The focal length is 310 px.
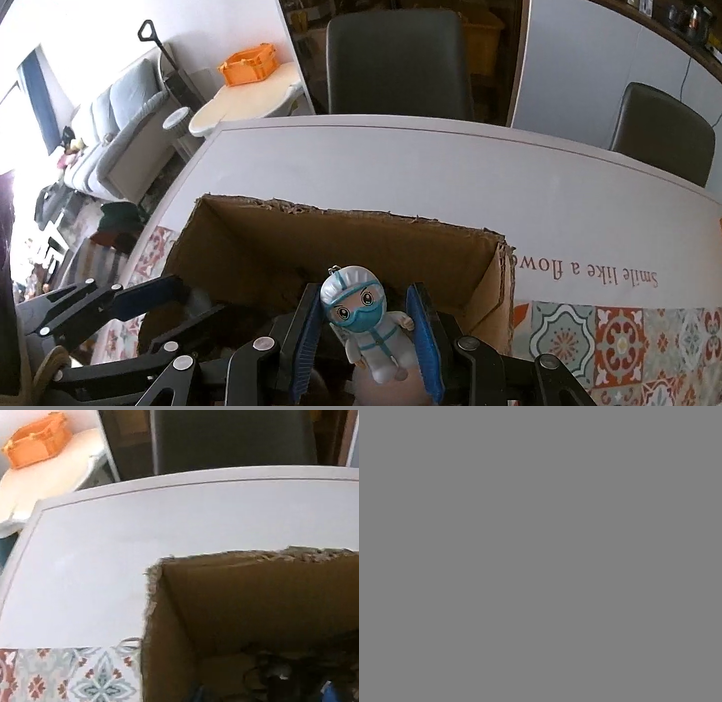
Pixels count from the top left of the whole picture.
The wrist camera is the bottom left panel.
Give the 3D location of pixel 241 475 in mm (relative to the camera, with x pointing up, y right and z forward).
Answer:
(128, 91, 469)

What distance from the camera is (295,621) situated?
0.699 feet

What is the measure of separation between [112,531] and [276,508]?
23.3 cm

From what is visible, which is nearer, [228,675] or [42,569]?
[228,675]

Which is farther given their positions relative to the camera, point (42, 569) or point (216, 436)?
point (216, 436)

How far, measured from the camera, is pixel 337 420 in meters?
0.928

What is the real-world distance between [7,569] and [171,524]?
28.6cm

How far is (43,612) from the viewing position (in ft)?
1.247

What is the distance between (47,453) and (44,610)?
109.6 centimetres

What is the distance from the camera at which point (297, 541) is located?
0.362 m

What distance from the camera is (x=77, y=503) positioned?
1.698 feet

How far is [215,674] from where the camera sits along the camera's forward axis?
0.855ft

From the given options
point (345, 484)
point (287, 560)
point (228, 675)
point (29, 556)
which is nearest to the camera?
point (287, 560)

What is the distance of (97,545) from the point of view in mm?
433

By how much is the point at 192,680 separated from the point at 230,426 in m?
0.641

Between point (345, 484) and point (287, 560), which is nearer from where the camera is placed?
point (287, 560)

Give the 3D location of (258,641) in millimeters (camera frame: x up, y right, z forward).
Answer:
(-72, 65, 244)

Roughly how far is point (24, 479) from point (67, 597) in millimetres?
1073

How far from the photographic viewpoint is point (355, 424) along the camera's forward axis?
2.576 feet

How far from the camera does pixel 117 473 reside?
1188 mm

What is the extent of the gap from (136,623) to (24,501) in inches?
38.63

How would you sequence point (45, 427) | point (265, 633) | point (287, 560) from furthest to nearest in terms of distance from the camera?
1. point (45, 427)
2. point (265, 633)
3. point (287, 560)

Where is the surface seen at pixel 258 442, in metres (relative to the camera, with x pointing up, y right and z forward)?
(0.289, 0.180, 0.716)
